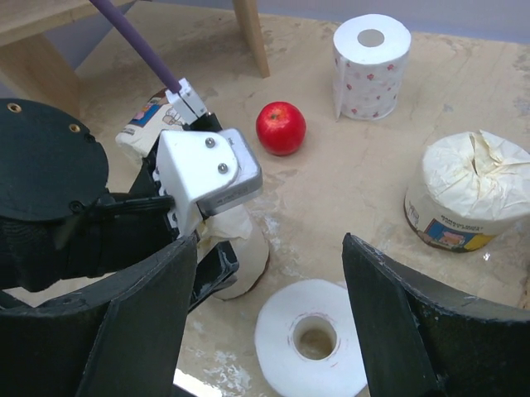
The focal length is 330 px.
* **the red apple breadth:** 7.5 cm
